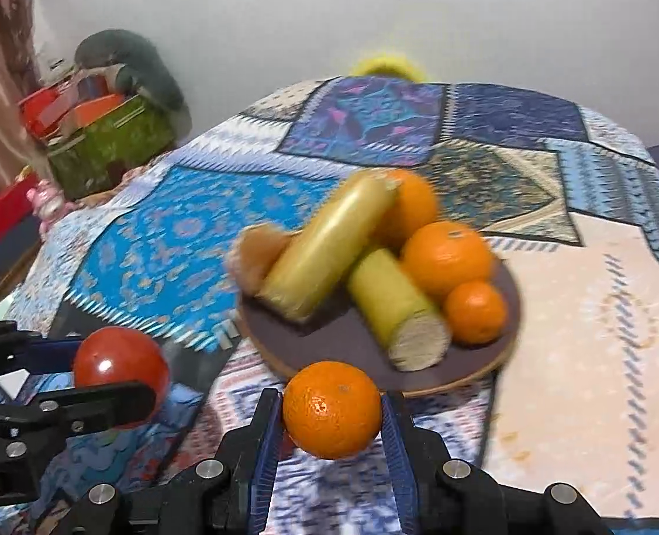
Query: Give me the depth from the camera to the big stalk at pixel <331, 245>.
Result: 21.6 centimetres or so.
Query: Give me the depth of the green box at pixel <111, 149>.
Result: 121.7 centimetres or so.
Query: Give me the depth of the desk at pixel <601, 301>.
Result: 21.5 centimetres or so.
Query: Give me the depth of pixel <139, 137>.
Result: 133.9 centimetres or so.
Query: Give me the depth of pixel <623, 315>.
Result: 20.1 centimetres or so.
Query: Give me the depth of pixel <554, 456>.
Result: 15.0 centimetres or so.
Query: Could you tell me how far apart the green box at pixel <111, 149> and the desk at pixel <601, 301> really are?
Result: Looks like 155.8 centimetres.
